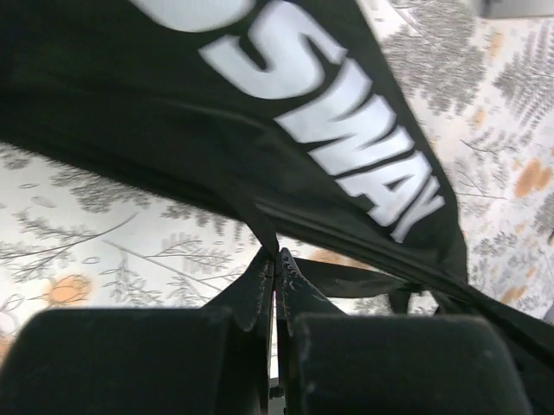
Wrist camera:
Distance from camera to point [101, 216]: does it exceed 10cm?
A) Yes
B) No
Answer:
A
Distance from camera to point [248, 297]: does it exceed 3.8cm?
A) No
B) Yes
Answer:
B
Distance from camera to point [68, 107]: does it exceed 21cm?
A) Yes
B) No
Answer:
B
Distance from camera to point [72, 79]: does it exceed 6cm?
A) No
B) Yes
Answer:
B
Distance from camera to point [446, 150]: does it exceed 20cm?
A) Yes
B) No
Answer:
A
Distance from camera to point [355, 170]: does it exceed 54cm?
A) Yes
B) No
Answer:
B
